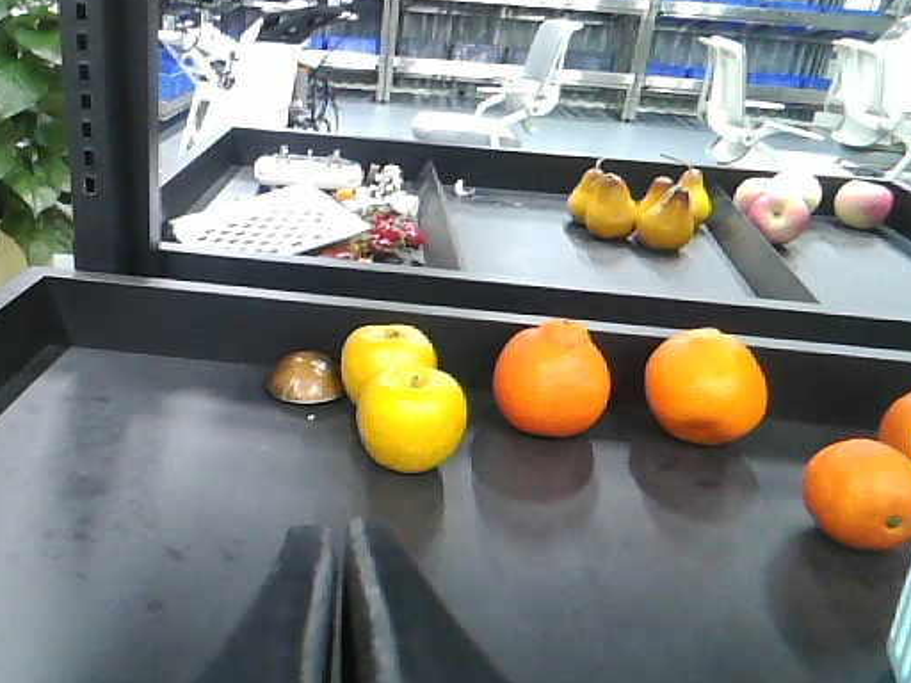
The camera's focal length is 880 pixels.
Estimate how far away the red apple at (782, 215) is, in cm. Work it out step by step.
Real size ≈ 8.6 cm
Edge pixels: (763, 195), (799, 234)
Size in pixels = √((799 - 763)² + (234 - 195)²) = 53 px
Depth = focal length × real size / size in pixels = 880 × 8.6 / 53 = 142.8 cm
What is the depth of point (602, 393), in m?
0.729
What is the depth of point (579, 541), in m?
0.611
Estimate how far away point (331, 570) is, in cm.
10.2
